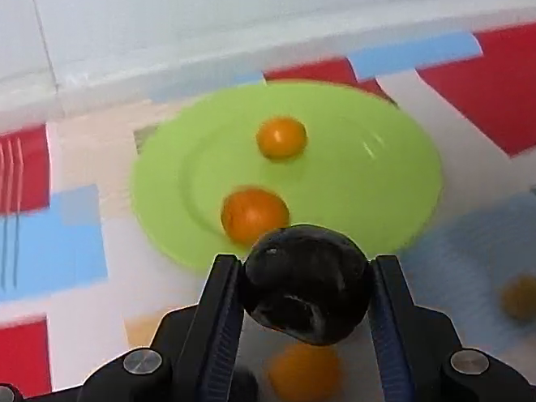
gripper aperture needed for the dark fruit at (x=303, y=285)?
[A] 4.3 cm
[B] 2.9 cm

B

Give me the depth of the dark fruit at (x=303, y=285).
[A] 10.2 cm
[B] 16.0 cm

A

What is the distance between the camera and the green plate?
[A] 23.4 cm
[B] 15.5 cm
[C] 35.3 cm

C

